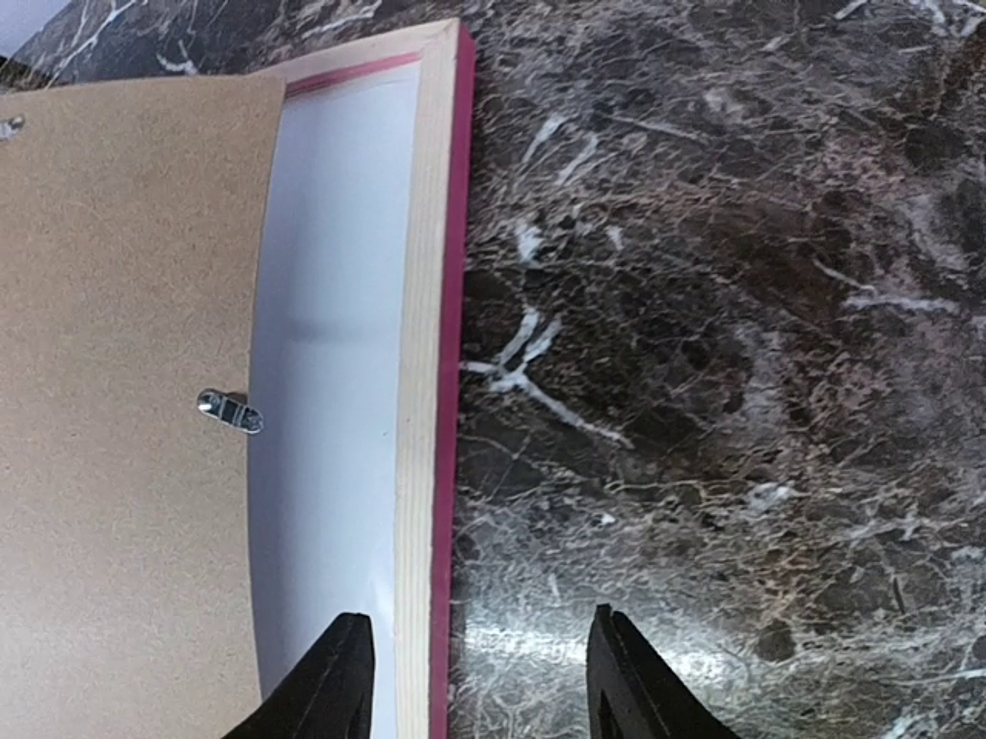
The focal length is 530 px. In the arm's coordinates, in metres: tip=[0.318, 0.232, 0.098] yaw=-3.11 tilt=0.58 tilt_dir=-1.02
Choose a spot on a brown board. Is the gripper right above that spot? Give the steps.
Brown board: pixel (134, 180)
Where the gripper would land: (558, 531)
Gap right in the image ≈ -0.123 m
Gap up in the image ≈ 0.118 m
Image right, in the arm's axes = (cos(yaw), sin(yaw)) = (cos(-3.11), sin(-3.11)) = (-1.000, -0.032)
Image up, in the arm's axes = (-sin(yaw), cos(yaw)) = (0.032, -1.000)
Move = gap right * image right + gap up * image up = -0.123 * (-1.000, -0.032) + 0.118 * (0.032, -1.000) = (0.127, -0.114) m
Goal = tip + move = (0.318, 0.232) + (0.127, -0.114) = (0.445, 0.118) m
Length of the move = sqrt(0.127^2 + (-0.114)^2) = 0.171 m
Lined up (within 0.02 m)? 0.171 >= 0.02, so no
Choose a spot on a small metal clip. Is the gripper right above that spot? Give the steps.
Small metal clip: pixel (227, 407)
Where the gripper would land: (558, 531)
Gap right in the image ≈ -0.094 m
Gap up in the image ≈ 0.044 m
Image right, in the arm's axes = (cos(yaw), sin(yaw)) = (cos(-3.11), sin(-3.11)) = (-1.000, -0.032)
Image up, in the arm's axes = (-sin(yaw), cos(yaw)) = (0.032, -1.000)
Move = gap right * image right + gap up * image up = -0.094 * (-1.000, -0.032) + 0.044 * (0.032, -1.000) = (0.095, -0.041) m
Goal = tip + move = (0.318, 0.232) + (0.095, -0.041) = (0.413, 0.191) m
Length of the move = sqrt(0.095^2 + (-0.041)^2) = 0.103 m
Lined up (within 0.02 m)? 0.103 >= 0.02, so no
